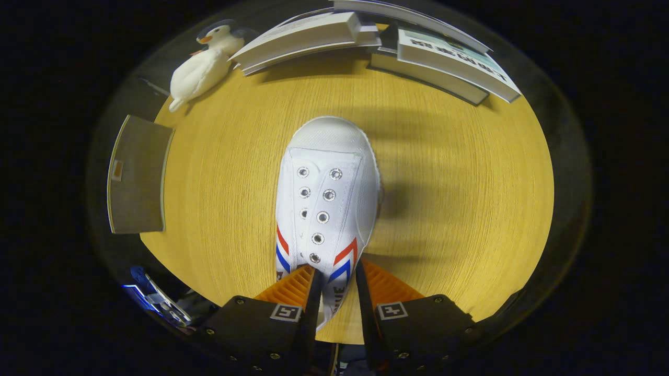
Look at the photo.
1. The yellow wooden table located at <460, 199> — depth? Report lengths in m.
0.16 m
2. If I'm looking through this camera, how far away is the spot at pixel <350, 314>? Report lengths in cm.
18 cm
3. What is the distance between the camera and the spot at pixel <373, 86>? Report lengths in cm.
18 cm
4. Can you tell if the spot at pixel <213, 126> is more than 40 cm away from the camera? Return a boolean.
false
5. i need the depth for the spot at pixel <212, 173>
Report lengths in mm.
206 mm
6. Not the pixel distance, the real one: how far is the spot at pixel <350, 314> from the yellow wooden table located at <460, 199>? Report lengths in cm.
22 cm
